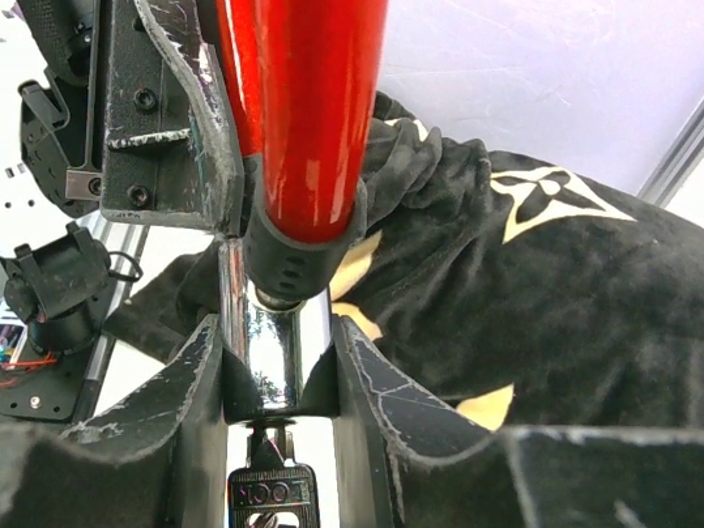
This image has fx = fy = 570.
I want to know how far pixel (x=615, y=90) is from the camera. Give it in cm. About 76.9 centimeters
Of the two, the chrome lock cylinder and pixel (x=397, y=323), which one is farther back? Pixel (x=397, y=323)
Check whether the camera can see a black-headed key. Yep
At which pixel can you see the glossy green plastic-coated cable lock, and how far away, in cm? Not found
